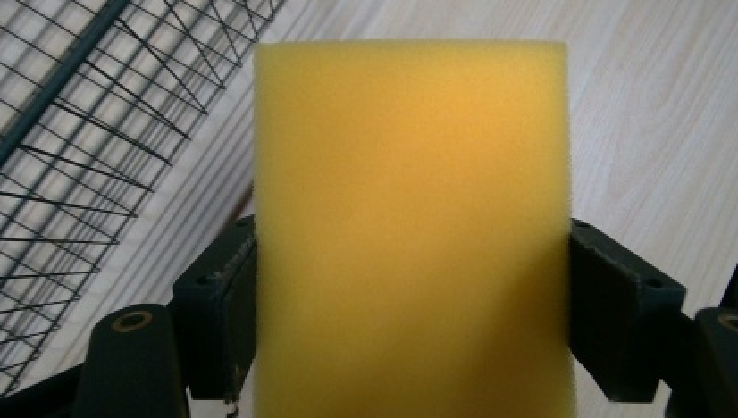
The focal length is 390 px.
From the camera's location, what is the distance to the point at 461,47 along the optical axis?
77 millimetres

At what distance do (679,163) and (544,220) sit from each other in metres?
0.16

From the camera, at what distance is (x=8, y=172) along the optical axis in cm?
16.4

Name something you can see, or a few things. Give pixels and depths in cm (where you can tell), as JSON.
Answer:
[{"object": "sponge", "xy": [408, 238], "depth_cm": 7.7}, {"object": "basket mesh", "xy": [83, 131]}]

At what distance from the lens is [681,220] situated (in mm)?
187

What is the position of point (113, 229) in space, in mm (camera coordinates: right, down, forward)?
(-109, 9, 165)

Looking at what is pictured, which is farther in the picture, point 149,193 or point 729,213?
point 729,213

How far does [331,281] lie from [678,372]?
0.204 ft

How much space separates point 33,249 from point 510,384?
0.19 metres

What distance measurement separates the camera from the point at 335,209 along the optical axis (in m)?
0.08

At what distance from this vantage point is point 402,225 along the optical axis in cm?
7.7

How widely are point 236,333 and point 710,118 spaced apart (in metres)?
0.24

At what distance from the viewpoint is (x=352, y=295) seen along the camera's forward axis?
0.255 ft

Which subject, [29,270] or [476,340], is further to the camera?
[29,270]

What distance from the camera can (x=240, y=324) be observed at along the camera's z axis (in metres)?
0.07

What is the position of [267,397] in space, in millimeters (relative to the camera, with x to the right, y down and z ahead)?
(-21, 39, 80)

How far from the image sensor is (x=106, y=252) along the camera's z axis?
0.540 feet
